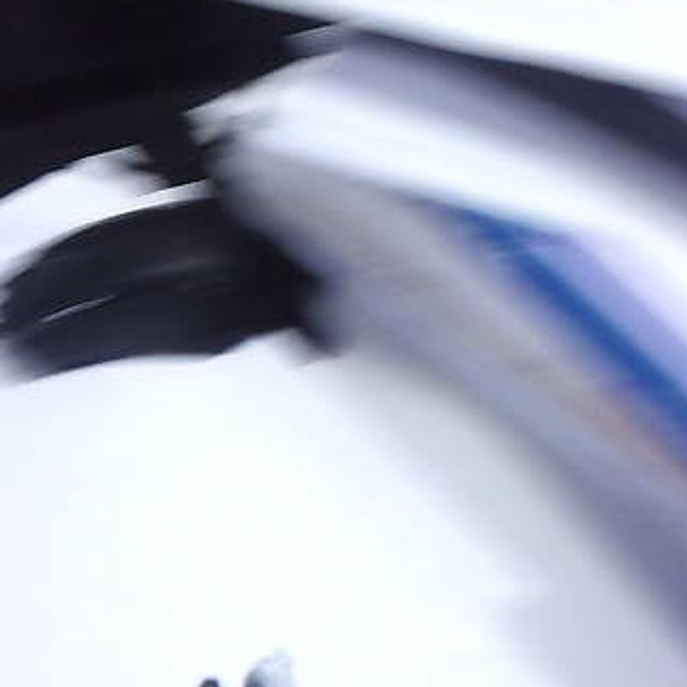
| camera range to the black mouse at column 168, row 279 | 0.342 m |
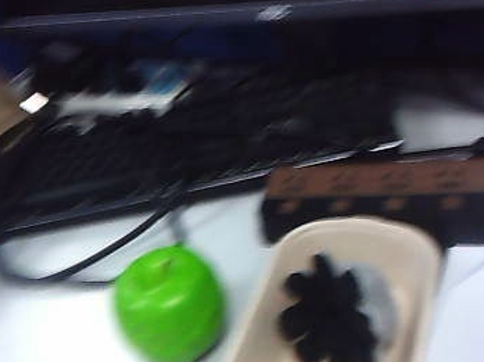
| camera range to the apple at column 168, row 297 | 0.412 m |
